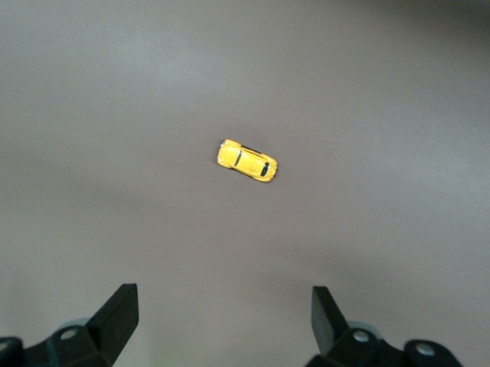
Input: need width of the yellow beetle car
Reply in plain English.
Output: That'd be about 0.044 metres.
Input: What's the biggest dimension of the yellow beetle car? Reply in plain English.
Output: I'd say 0.104 metres.
